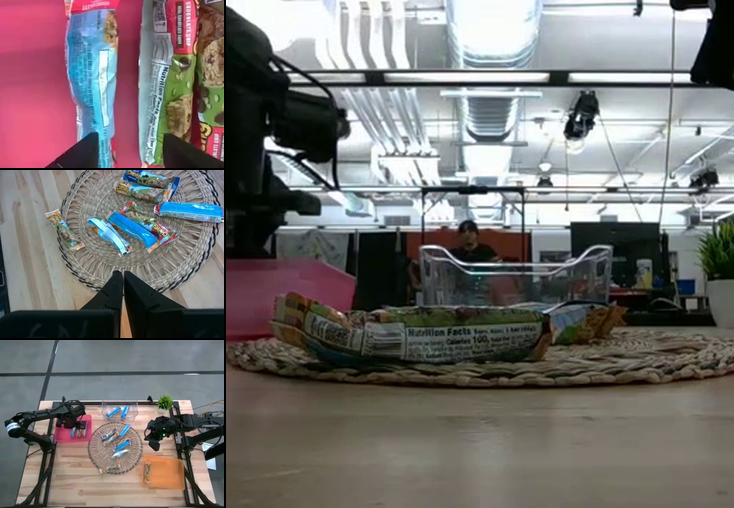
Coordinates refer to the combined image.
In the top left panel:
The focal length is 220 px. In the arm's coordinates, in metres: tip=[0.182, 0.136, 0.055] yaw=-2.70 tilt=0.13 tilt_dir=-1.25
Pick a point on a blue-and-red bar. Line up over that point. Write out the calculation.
Blue-and-red bar: pixel (93, 74)
Going straight down, the gripper lands at: (123, 111)
Offset right in the image ~ -0.020 m
Offset up in the image ~ 0.030 m
Image right, in the arm's axes = (cos(yaw), sin(yaw)) = (cos(-2.70), sin(-2.70)) = (-0.904, -0.427)
Image up, in the arm's axes = (-sin(yaw), cos(yaw)) = (0.427, -0.904)
Move = offset right * image right + offset up * image up = -0.020 * (-0.904, -0.427) + 0.030 * (0.427, -0.904) = (0.031, -0.019) m
Goal = tip + move = (0.182, 0.136) + (0.031, -0.019) = (0.213, 0.117) m
Distance to move = sqrt(0.031**2 + (-0.019)**2) = 0.036 m
Lined up before the move (within 0.02 m)? 0.036 >= 0.02, so no
